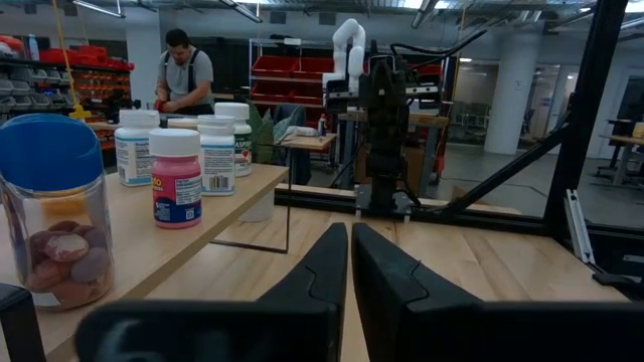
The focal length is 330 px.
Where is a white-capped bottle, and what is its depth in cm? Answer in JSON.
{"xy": [215, 127], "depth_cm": 33.9}
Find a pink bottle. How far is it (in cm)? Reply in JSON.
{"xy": [173, 142], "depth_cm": 25.0}
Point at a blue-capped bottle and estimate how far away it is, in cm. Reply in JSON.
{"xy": [52, 177], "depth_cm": 14.7}
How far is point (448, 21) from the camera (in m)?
4.764
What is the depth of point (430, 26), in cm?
476.5
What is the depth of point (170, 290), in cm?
42.5
